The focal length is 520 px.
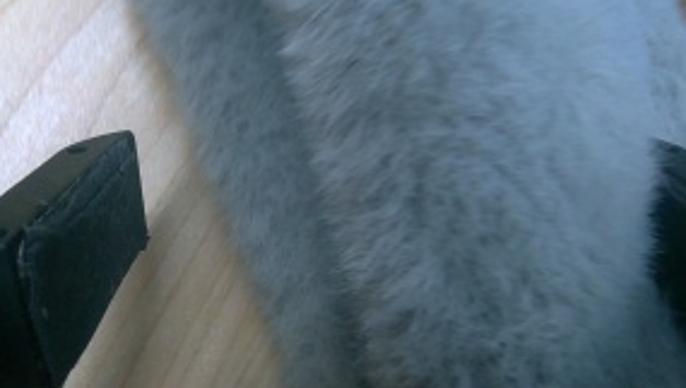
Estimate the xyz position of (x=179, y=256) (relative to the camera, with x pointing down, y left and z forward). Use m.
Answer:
(0.013, 0.033, 0.106)

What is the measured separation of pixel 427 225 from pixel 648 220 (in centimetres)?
3.3

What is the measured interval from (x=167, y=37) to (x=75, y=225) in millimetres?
51

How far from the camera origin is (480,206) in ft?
0.254

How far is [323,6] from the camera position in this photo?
0.079 metres

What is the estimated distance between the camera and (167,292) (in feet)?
0.339

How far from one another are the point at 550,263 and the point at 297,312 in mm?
45

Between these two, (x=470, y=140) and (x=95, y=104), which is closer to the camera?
(x=470, y=140)

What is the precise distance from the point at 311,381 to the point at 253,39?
0.065 meters

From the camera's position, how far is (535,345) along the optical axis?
7.6cm

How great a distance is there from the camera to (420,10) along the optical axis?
7.8 cm

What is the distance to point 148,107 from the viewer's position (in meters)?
0.113

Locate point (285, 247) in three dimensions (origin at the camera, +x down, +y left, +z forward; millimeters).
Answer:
(10, 11, 100)

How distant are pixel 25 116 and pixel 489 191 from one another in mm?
93

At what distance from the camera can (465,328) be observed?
0.253ft

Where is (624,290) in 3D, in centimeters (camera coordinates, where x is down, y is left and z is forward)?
(1.4, -4.0, 7.7)

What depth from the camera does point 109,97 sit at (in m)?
0.111

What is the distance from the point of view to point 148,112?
11.3cm

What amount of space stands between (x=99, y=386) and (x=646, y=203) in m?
0.097

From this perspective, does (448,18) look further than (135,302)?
No

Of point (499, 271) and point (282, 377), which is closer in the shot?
point (499, 271)
